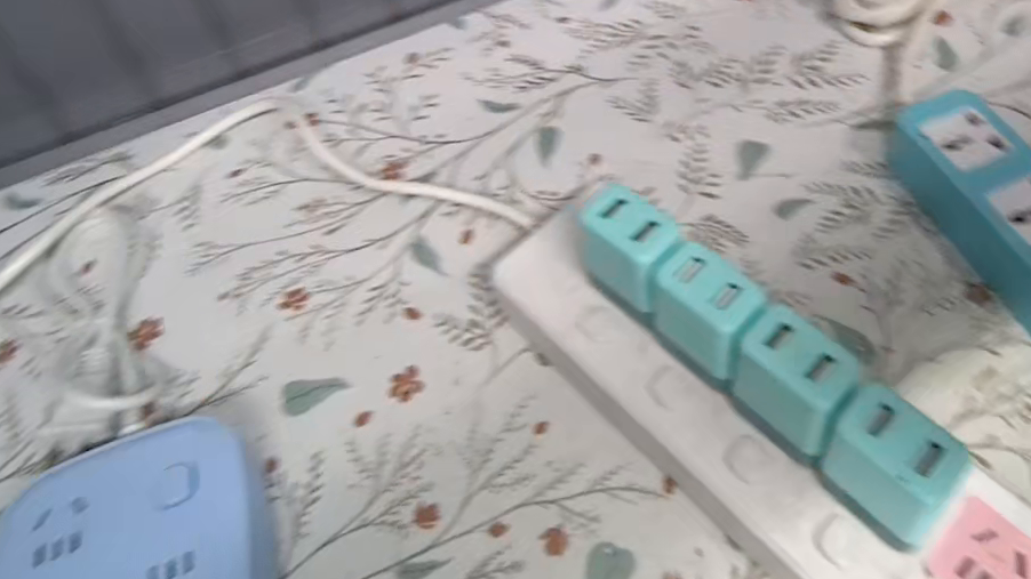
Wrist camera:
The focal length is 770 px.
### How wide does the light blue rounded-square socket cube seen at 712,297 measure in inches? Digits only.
1.6

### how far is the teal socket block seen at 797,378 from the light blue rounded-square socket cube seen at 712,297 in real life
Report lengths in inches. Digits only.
1.7

